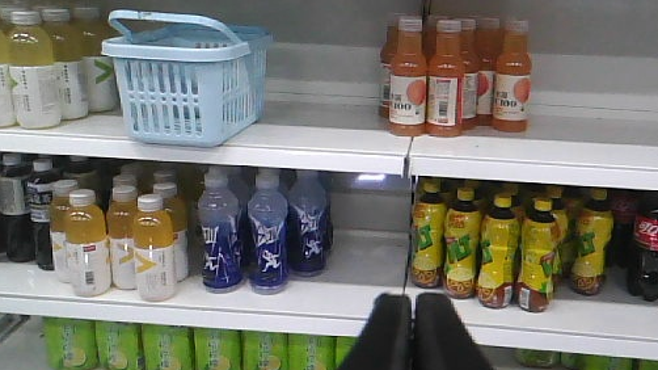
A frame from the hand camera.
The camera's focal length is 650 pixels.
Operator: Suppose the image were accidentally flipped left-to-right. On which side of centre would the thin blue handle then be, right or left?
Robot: right
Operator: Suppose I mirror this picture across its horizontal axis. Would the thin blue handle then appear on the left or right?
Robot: left
